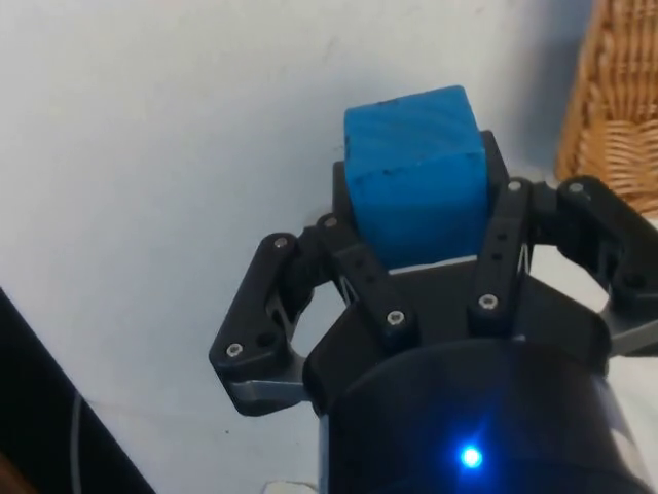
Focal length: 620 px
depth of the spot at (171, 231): 44.7 centimetres
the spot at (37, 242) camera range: 46.5 centimetres
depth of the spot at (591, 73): 28.0 centimetres
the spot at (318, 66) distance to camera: 35.8 centimetres
